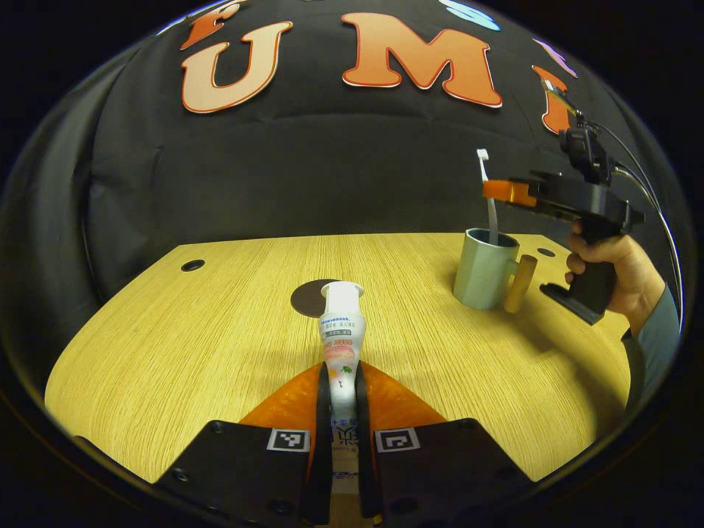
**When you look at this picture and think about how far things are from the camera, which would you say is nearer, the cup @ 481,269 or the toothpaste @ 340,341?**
the toothpaste

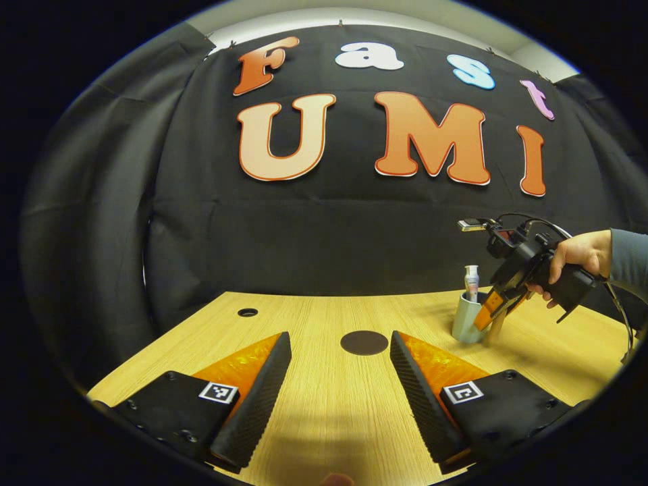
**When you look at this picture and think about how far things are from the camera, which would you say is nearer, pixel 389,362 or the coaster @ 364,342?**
pixel 389,362

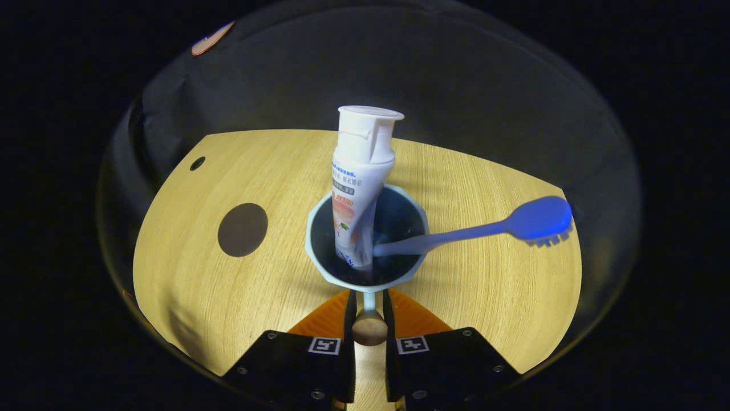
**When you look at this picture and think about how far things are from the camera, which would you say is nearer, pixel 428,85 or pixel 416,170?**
pixel 428,85

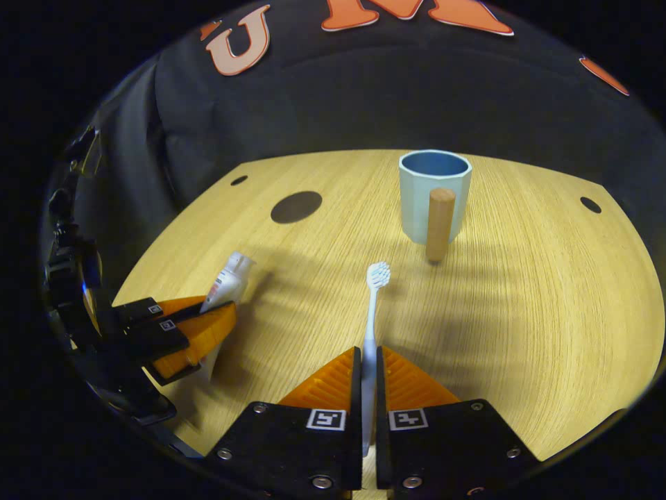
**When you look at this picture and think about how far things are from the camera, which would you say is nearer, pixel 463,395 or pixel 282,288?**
pixel 463,395

